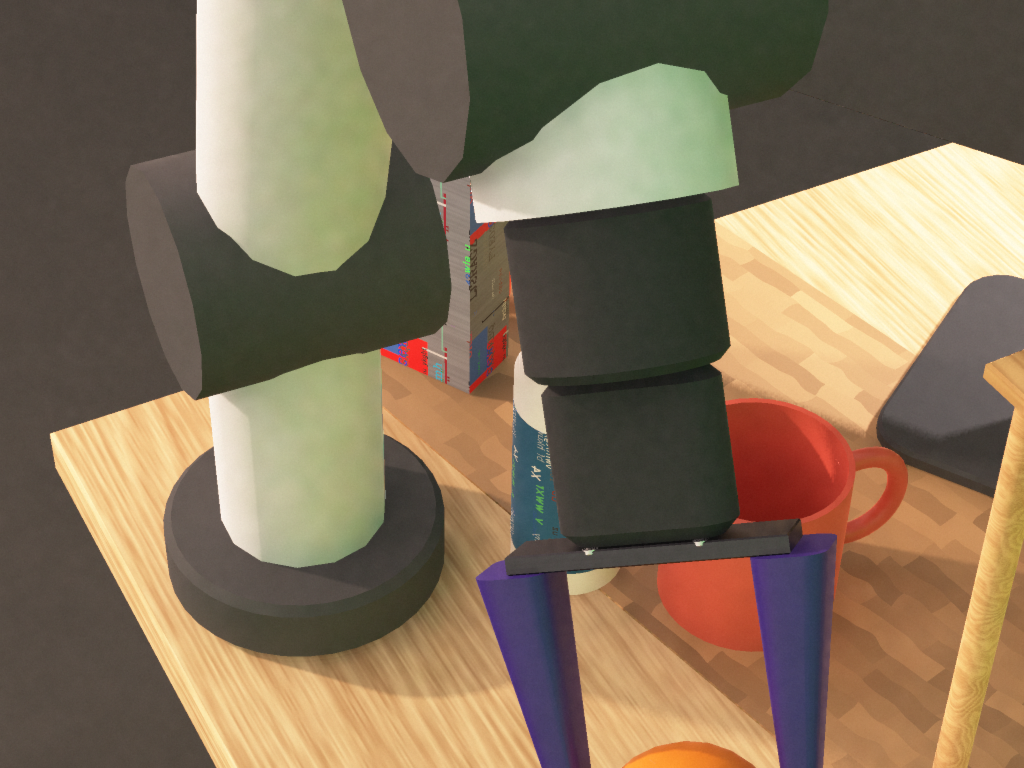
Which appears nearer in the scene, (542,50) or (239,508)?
(542,50)

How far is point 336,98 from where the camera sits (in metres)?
0.808

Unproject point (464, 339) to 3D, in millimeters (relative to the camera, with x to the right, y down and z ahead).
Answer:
(-25, -23, 1135)

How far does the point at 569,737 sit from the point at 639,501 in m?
0.079

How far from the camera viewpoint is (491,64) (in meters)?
0.581

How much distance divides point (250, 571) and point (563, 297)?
0.431 metres

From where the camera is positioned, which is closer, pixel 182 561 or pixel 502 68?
pixel 502 68

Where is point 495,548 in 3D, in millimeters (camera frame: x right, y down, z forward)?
(-8, 82, 1076)

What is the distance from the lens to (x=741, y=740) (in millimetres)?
988

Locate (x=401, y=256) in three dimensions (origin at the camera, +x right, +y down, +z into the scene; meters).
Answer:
(-0.046, -0.053, 0.908)

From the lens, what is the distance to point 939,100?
107.9cm

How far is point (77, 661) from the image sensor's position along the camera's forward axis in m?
1.958

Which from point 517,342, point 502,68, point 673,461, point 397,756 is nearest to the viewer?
point 502,68

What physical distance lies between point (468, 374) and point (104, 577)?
38.40 inches

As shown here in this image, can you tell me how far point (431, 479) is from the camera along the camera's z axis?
106.4 centimetres

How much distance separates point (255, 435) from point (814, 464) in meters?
0.271

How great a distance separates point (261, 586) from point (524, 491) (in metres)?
0.131

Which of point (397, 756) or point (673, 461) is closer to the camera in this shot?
point (673, 461)

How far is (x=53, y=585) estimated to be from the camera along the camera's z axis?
6.652 feet

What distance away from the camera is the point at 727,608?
1.009 metres

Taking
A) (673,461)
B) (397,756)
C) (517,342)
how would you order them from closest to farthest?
(673,461)
(397,756)
(517,342)

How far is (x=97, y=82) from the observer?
265.6 centimetres

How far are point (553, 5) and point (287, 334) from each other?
0.347m
